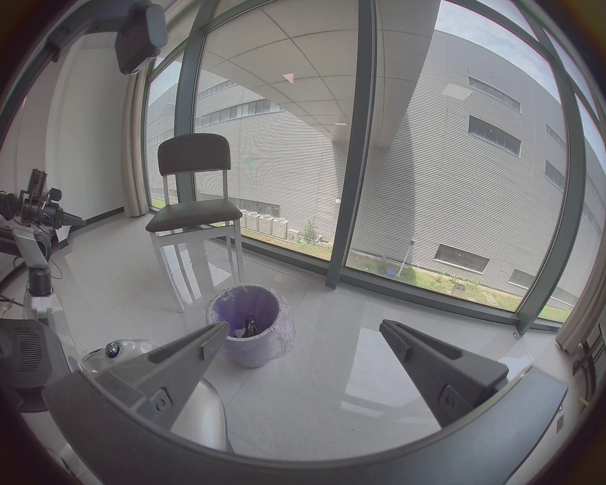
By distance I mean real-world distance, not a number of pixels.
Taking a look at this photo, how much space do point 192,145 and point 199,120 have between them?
0.740 m

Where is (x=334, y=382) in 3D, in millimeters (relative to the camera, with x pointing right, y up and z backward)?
(111, -484, -455)

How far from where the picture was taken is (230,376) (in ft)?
1.437

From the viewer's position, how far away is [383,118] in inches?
24.03

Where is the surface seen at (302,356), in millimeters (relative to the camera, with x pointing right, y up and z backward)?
(0, -431, -544)

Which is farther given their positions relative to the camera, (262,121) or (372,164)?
(262,121)

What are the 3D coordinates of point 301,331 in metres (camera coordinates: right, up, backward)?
(-0.003, -0.377, -0.651)

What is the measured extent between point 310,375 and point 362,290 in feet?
1.842

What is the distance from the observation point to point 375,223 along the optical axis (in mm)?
826

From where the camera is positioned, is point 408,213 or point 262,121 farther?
point 262,121

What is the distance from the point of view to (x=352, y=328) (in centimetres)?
66.9

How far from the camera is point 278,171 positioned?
95.9 cm

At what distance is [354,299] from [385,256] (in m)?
0.297

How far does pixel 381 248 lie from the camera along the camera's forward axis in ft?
2.822

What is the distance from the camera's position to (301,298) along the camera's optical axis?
2.719ft

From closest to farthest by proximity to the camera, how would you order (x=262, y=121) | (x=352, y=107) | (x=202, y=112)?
(x=352, y=107), (x=262, y=121), (x=202, y=112)

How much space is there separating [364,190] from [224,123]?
1.103m

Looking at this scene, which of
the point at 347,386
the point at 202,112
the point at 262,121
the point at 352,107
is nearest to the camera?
the point at 347,386

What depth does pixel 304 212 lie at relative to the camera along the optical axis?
3.246 ft

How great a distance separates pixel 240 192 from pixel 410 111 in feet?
3.817

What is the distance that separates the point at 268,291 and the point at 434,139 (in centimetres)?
97.3

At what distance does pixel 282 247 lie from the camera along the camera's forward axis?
1.159 meters
